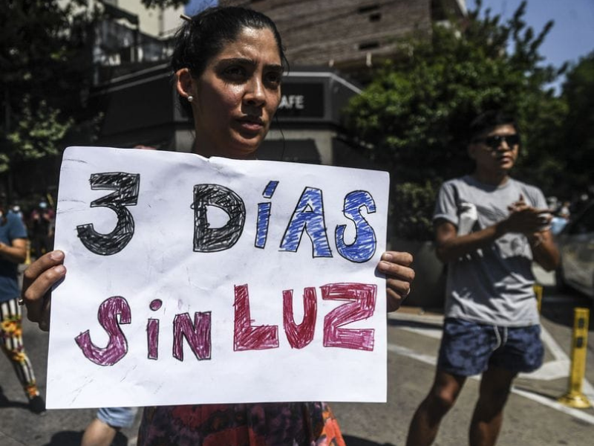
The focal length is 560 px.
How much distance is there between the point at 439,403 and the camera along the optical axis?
2.74m

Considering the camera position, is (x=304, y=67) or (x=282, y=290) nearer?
(x=282, y=290)

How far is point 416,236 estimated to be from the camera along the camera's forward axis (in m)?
8.67

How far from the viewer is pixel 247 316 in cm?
130

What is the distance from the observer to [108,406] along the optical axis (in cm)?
118

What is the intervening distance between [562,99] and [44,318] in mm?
14856

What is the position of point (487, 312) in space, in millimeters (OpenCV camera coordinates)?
(934, 439, 2729)

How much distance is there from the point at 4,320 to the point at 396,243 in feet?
20.0

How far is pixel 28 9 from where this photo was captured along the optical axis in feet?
46.9

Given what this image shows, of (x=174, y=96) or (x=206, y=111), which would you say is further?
(x=174, y=96)

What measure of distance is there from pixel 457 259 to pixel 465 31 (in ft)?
35.3

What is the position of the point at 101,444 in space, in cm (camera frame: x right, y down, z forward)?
(-93, 105, 263)

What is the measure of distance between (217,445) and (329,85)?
1416cm

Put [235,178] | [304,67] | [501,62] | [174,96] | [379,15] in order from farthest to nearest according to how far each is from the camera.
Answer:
[379,15] > [304,67] > [501,62] > [174,96] > [235,178]

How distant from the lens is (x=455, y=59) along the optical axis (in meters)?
10.6

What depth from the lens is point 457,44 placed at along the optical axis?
10.8 m

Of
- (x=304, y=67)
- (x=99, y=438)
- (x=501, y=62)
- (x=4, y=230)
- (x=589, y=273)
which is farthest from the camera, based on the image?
(x=304, y=67)

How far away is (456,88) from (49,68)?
35.5 ft

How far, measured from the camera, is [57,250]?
1190mm

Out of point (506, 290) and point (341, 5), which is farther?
point (341, 5)

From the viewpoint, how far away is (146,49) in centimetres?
1872

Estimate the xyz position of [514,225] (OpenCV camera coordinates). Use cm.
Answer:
(99, 1, 254)

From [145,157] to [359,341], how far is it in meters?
0.67
